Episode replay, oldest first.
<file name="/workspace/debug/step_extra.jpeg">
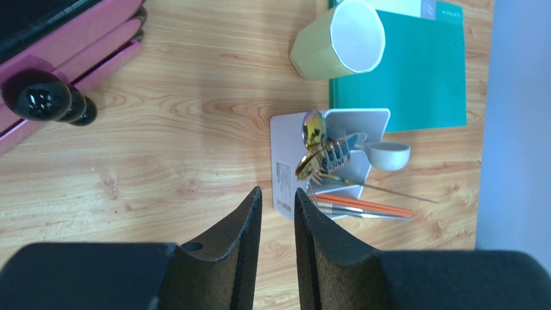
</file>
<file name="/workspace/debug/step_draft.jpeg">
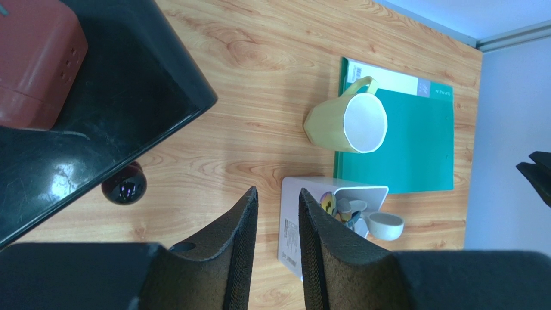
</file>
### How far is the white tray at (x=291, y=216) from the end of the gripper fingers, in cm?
28.7 centimeters from the fingertips.

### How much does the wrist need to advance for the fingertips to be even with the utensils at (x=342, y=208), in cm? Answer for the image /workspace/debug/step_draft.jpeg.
Roughly 9.4 centimeters.

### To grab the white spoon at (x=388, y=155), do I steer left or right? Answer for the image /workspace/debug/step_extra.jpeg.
Right, judging by the image.

